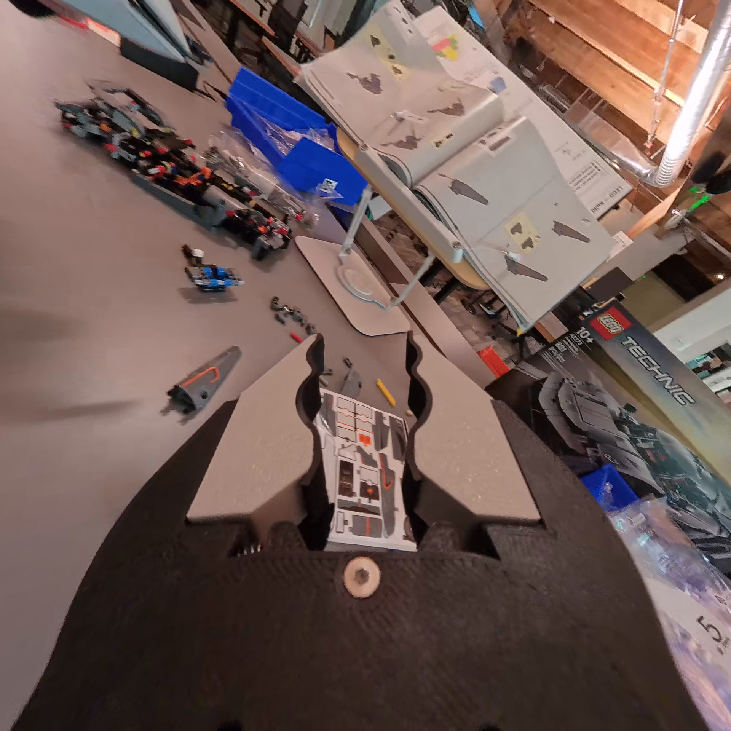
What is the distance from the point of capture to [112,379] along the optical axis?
228 millimetres

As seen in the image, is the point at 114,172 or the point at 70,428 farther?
the point at 114,172

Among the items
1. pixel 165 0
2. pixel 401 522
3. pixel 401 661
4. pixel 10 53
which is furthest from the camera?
pixel 10 53

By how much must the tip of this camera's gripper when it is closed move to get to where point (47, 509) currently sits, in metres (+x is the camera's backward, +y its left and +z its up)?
(-0.017, 0.176, -0.095)

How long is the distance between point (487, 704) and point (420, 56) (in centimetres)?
67.2

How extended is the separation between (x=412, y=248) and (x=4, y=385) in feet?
13.489

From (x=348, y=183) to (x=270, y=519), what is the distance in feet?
2.704

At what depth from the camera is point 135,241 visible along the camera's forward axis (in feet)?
1.042

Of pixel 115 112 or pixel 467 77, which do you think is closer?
pixel 115 112

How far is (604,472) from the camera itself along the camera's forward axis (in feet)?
1.472

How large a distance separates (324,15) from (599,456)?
6.890m

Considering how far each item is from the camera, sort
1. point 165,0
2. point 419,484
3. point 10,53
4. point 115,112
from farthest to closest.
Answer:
point 10,53
point 115,112
point 165,0
point 419,484

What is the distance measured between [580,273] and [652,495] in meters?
0.330

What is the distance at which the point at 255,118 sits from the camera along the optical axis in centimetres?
62.9

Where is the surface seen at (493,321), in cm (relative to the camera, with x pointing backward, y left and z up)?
(-414.0, -173.5, 59.4)

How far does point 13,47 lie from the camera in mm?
387

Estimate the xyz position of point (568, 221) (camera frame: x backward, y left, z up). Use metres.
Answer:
(-0.439, -0.292, 0.207)

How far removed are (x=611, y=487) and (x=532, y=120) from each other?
57.6cm

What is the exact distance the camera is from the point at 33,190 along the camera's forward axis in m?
0.283

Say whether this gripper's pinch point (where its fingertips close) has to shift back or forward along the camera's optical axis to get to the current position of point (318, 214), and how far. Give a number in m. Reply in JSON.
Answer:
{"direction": "forward", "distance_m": 0.459}

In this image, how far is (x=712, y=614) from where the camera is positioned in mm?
325

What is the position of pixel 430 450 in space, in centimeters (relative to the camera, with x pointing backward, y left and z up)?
(-7.6, -1.6, -2.1)

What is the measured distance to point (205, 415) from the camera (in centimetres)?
25.4

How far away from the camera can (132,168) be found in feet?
1.250

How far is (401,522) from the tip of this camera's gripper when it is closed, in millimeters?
223

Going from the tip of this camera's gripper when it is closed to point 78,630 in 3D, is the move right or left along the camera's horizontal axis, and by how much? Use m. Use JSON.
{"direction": "left", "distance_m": 0.044}

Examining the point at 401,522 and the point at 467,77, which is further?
the point at 467,77
